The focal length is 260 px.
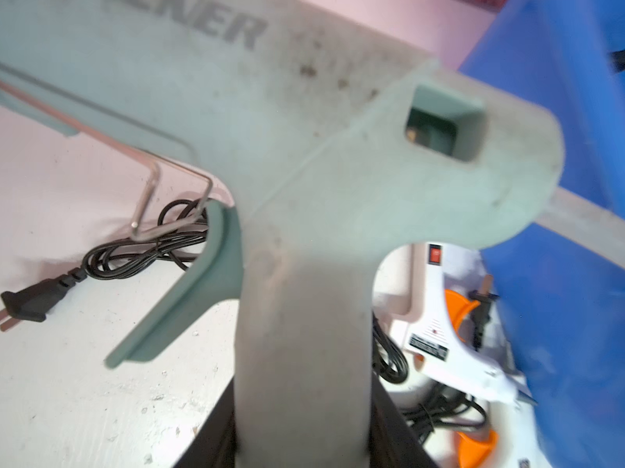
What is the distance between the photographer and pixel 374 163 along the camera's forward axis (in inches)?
2.16

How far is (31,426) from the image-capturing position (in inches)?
6.72

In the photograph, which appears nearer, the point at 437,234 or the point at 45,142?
the point at 437,234

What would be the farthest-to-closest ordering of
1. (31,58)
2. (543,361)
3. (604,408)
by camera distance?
(543,361), (604,408), (31,58)

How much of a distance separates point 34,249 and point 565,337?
375 millimetres

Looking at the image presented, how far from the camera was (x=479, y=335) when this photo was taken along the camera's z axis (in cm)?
22.6

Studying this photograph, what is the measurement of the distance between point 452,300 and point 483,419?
9.5 centimetres

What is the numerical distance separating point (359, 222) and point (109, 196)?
216 mm

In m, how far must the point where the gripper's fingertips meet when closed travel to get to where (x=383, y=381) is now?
0.150

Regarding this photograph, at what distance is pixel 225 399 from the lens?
0.075 meters

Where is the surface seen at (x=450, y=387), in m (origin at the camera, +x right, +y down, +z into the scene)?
(0.113, 0.118, 0.223)

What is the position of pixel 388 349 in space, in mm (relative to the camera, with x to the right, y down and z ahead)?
(56, 80, 198)

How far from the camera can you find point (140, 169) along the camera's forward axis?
0.200m

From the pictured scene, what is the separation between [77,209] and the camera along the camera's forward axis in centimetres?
18.9

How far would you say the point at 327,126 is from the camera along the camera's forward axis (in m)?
0.053

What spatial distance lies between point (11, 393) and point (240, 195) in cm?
24.4

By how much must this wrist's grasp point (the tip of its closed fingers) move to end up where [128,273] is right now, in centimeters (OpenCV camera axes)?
(-12.9, -2.2, 8.8)

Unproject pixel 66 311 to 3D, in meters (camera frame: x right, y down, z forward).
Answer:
(-0.177, 0.052, 0.181)

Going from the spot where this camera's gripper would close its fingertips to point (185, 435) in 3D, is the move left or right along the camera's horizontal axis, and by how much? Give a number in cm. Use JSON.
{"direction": "left", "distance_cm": 2.7}

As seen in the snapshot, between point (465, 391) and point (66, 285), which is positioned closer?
point (66, 285)

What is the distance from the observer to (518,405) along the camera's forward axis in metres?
0.214

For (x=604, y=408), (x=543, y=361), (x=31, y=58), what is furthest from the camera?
(x=543, y=361)

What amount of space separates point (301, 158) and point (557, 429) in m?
0.287

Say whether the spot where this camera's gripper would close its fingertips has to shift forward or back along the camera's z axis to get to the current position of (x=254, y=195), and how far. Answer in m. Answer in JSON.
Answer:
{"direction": "back", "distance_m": 0.038}

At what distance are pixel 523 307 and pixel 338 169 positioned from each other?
23.2cm

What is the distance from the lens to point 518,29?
15.9 cm

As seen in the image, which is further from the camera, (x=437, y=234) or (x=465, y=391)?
(x=465, y=391)
